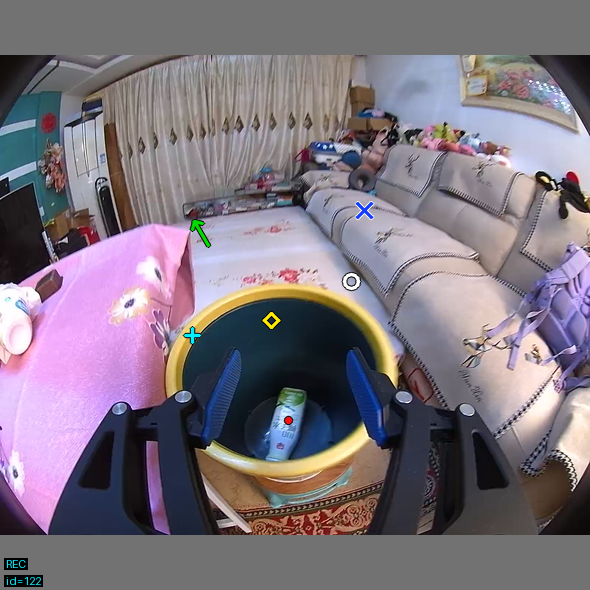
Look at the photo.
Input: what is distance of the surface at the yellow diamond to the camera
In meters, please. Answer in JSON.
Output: {"result_m": 0.311}
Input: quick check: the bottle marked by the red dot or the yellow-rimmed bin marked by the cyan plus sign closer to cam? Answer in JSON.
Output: {"result": "yellow-rimmed bin"}
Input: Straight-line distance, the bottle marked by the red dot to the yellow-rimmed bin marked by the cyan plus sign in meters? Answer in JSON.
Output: {"result_m": 0.207}
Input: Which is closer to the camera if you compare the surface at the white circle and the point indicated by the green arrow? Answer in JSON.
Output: {"result": "surface at the white circle"}
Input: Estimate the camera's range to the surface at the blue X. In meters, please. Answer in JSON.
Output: {"result_m": 1.250}
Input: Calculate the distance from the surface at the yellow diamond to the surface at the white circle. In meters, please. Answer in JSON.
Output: {"result_m": 0.902}
